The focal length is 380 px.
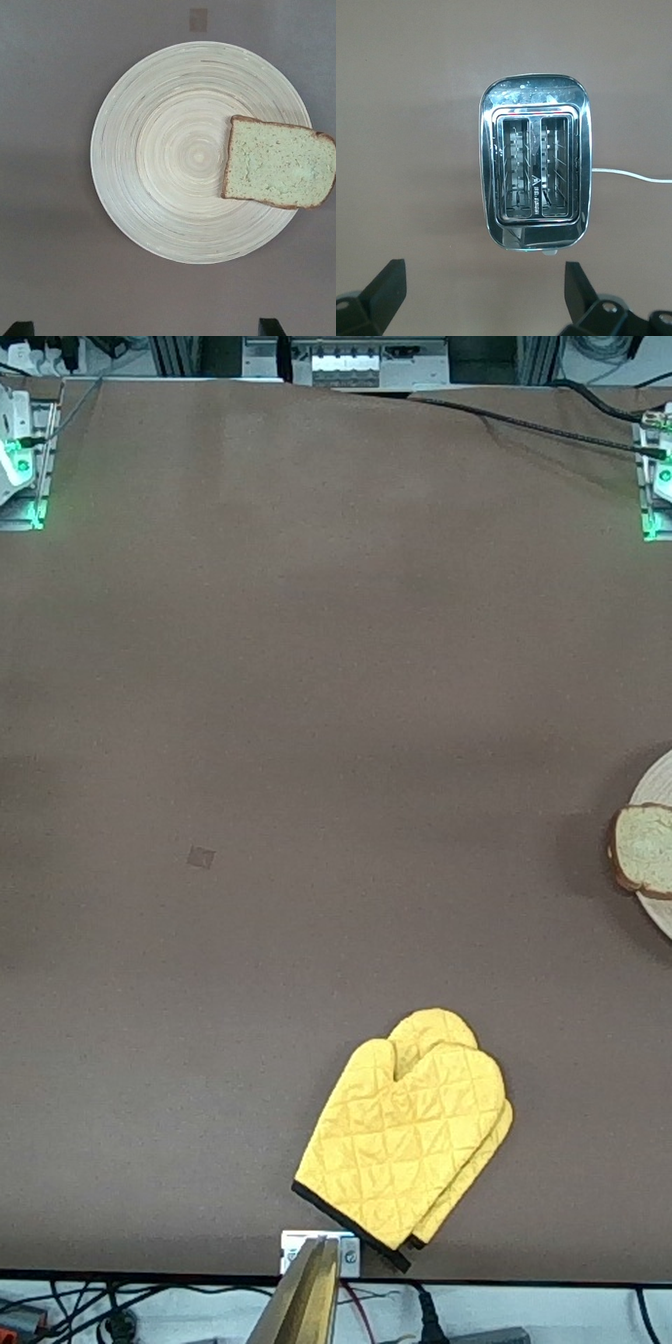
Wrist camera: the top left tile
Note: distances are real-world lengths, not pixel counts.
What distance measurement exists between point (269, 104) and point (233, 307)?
1.034ft

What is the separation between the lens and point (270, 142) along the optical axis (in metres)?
0.495

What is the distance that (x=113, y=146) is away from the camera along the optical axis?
1.726 feet

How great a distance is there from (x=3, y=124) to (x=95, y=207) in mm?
177

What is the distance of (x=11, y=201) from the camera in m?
0.569

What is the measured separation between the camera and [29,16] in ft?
1.715

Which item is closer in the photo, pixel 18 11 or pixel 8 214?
pixel 18 11

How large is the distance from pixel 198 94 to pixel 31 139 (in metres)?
0.249

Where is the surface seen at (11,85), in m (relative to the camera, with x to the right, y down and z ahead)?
(-0.222, -0.117, 0.540)

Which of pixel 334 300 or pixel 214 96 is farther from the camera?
pixel 334 300

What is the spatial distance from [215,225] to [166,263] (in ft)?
0.334

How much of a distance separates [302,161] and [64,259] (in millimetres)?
379

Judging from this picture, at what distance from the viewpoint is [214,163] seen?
0.541 m

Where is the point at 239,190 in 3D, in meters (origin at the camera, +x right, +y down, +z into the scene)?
(0.098, 0.031, 0.517)

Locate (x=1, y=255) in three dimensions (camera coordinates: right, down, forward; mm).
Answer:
(-260, 137, 585)

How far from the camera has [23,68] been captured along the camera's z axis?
53.5 cm

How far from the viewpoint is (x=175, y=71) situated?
51.0cm

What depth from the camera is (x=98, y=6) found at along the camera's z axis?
51.8cm

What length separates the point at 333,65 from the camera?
0.517 m

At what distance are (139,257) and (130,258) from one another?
0.014m

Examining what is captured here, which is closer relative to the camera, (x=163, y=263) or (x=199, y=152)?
(x=199, y=152)
